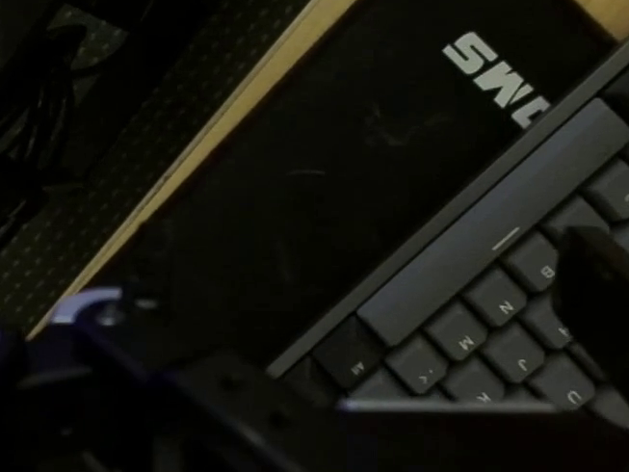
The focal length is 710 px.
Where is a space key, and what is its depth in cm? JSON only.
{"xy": [591, 137], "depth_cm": 25.3}
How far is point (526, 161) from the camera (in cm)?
26.4
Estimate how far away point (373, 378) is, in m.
0.273
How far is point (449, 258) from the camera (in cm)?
26.5
